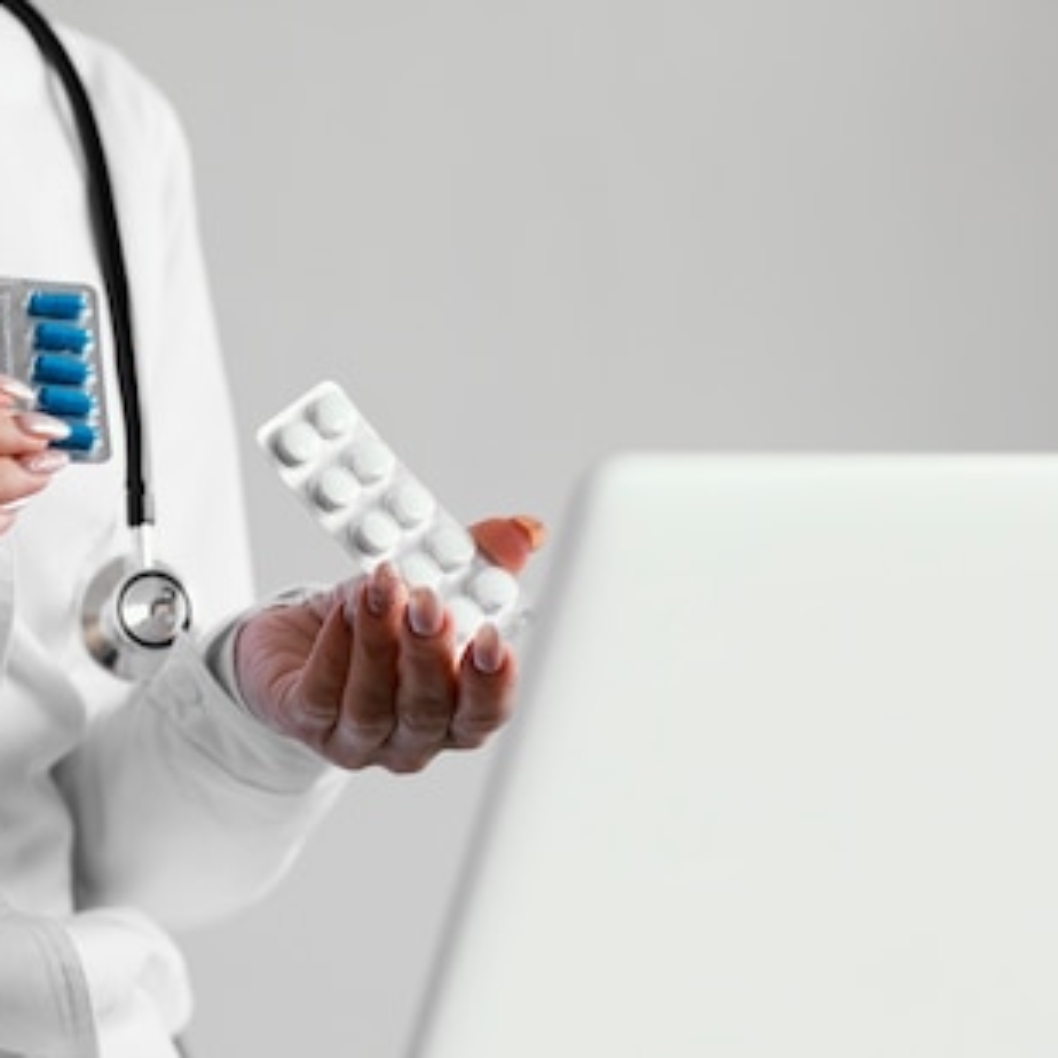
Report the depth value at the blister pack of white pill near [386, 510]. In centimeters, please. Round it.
131

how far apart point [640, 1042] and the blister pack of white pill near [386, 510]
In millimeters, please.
405

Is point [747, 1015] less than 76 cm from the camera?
no

